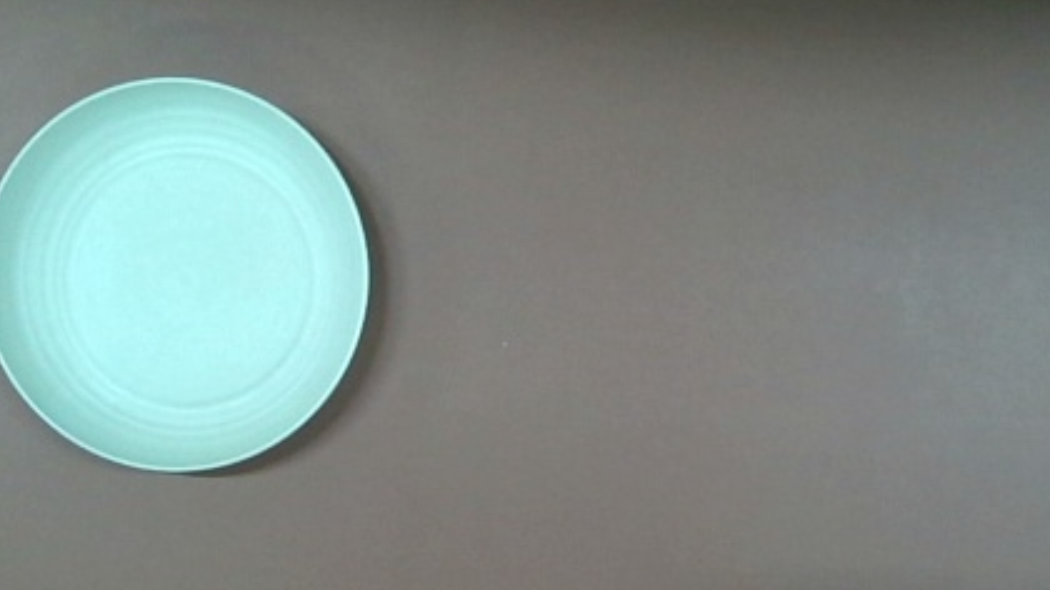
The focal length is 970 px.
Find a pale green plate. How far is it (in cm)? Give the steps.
Location: (176, 256)
Endpoints: (175, 78), (175, 468)
Apparent span = 468 - 78 = 390 px
Real span ≈ 22.7 cm
Distance = focal length * real span / apparent span = 970 * 22.7 / 390 = 56.5 cm
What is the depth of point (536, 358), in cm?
58.0
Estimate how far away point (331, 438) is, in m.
0.581
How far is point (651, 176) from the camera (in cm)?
57.7
